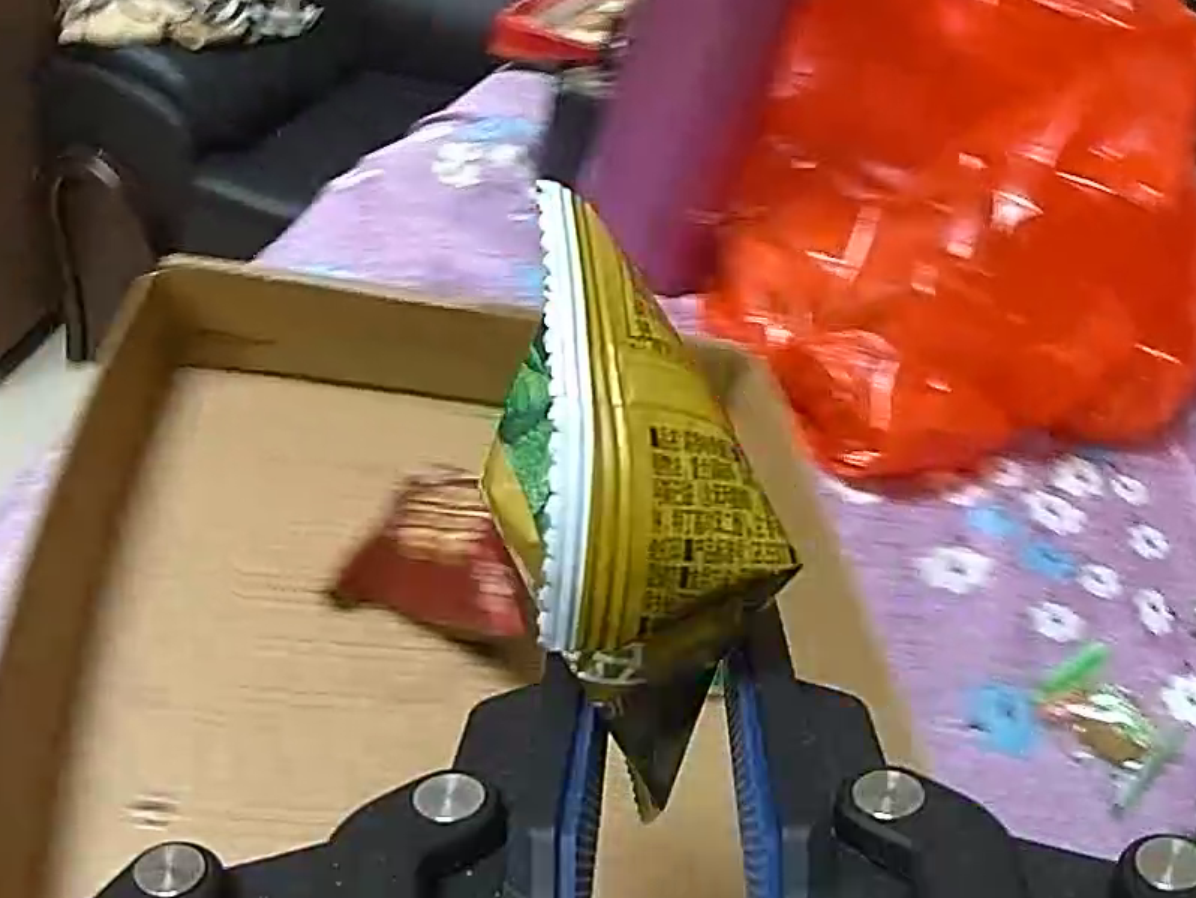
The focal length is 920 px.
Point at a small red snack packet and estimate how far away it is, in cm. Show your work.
Location: (433, 565)
Endpoints: (426, 626), (469, 475)
Span in pixels = √((469 - 426)² + (626 - 475)²) = 157 px
Real span ≈ 4.0 cm
Depth = focal length · real span / span in pixels = 920 · 4.0 / 157 = 23.4 cm
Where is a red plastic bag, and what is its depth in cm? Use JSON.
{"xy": [974, 240], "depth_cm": 31.0}
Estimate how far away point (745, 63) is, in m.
0.350
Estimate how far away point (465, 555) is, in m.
0.211
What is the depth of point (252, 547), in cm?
23.1
